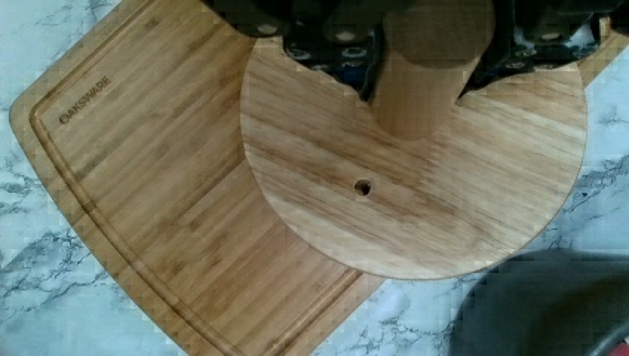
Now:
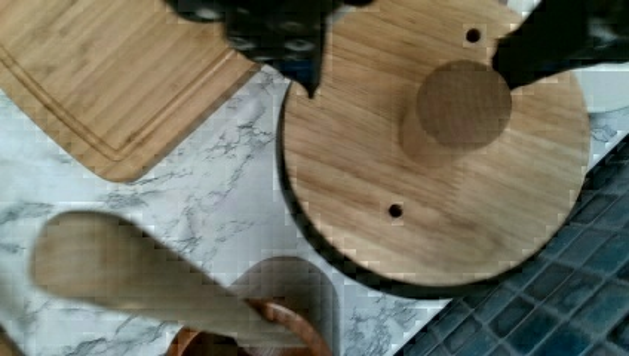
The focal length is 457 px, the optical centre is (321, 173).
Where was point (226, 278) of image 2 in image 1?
out of view
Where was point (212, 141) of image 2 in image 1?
[354, 340]
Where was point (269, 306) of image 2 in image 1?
out of view
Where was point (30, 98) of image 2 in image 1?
[154, 299]
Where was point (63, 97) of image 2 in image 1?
[191, 299]
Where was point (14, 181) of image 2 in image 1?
out of view
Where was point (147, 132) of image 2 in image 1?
[288, 339]
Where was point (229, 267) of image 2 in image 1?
out of view
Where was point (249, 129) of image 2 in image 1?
[395, 326]
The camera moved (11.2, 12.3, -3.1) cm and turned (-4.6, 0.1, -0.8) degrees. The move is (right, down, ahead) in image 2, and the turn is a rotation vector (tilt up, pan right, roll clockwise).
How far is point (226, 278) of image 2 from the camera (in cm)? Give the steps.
Match in image 1: out of view, so can't triangulate
Depth by eye: about 37.6 cm
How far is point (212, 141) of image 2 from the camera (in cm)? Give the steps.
Match in image 1: (354, 340)
Lens distortion: small
Corrected for the turn = (354, 340) rotated by (4.6, -0.1, 0.8) degrees = (350, 300)
Parallax in y = 300 - 141 = 159 px
Pixels from centre = 300 - 173 = 127 px
Depth = (focal length * move down - pixels from centre * move ahead) / parallax = (457 * 12.3 - 127 * (-3.1)) / 159 = (5621.1 - (-393.7)) / 159 = 6014.8 / 159 = 37.8 cm
